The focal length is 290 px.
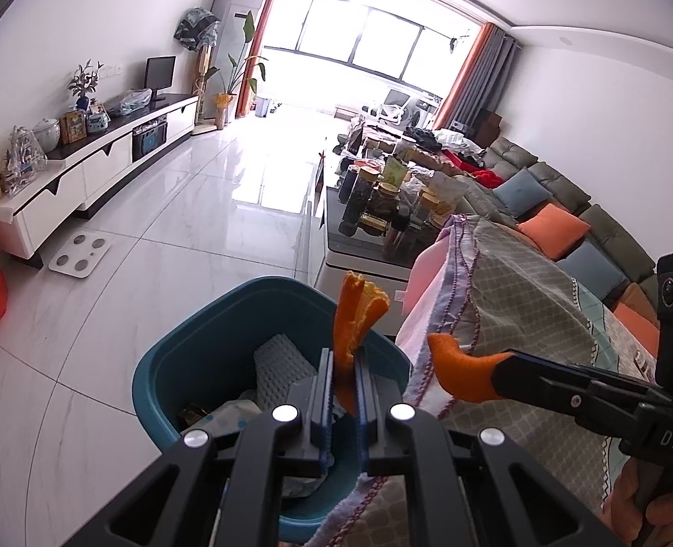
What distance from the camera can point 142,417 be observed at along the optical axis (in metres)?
0.14

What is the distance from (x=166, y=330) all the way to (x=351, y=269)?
0.67m

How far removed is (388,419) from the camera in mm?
75

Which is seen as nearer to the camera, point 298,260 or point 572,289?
point 572,289

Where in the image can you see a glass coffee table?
[348,245]

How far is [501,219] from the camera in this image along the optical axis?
167.9 cm

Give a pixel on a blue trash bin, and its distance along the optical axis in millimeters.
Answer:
(194, 347), 225 millimeters

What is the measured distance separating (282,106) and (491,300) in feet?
15.09

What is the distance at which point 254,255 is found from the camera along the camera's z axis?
1.32 meters

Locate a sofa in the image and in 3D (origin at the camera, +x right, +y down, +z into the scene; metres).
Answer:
[580,215], at (1.741, -0.438, 1.504)

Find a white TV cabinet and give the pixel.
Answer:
(99, 168)

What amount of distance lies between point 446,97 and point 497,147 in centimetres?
109.9

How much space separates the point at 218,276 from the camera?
3.749 feet

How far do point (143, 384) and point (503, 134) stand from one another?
3.82 meters

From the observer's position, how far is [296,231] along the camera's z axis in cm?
156.5

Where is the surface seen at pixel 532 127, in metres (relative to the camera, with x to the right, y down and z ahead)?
(2.097, -1.610, 2.328)

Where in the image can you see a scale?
[80, 255]

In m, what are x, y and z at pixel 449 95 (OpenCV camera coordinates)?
(1.404, -2.273, 2.973)

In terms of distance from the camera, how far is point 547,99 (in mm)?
2069

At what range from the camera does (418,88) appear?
13.046 feet

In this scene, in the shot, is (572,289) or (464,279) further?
(572,289)
